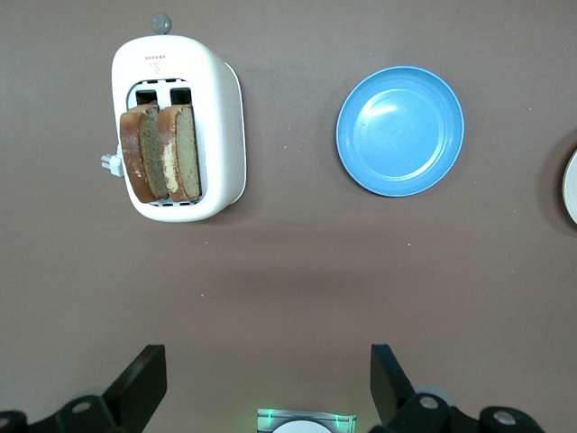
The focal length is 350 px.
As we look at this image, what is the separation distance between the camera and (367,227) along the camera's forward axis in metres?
0.601

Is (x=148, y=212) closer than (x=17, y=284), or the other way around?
(x=148, y=212)

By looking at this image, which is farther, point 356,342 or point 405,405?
point 356,342

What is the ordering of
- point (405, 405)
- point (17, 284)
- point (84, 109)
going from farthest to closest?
point (17, 284)
point (84, 109)
point (405, 405)

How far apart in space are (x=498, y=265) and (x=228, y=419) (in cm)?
59.0

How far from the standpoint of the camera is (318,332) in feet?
2.120

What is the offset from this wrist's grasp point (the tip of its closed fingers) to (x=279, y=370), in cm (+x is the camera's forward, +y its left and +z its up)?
(50.3, 1.2, -22.5)

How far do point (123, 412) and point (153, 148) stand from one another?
0.332m

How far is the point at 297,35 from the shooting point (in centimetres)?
53.7

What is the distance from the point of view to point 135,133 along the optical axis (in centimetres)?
35.2

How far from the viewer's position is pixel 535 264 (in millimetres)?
607

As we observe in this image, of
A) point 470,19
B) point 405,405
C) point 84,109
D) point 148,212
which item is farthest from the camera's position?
point 84,109

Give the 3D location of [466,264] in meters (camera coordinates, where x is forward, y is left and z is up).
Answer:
(0.610, -0.307, -0.078)

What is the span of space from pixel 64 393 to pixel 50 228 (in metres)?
0.342

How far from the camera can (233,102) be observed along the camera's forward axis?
490 millimetres

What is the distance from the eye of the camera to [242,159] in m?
0.545

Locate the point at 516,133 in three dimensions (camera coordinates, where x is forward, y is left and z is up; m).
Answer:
(0.560, -0.363, 0.140)

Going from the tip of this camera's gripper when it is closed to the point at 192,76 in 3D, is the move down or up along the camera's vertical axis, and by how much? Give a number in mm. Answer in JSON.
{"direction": "up", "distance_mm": 230}

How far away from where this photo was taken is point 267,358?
0.662 m

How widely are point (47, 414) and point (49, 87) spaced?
637 mm

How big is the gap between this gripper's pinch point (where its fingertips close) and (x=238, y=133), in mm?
406

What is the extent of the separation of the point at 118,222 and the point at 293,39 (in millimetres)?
425

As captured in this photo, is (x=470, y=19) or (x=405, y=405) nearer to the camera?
(x=405, y=405)

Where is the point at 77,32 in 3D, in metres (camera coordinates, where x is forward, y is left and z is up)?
(0.546, 0.338, 0.297)

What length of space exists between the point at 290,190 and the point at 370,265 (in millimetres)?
193

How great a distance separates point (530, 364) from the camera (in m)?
0.649

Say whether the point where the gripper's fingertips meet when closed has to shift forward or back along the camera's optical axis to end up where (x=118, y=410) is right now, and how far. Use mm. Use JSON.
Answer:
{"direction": "back", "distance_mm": 52}
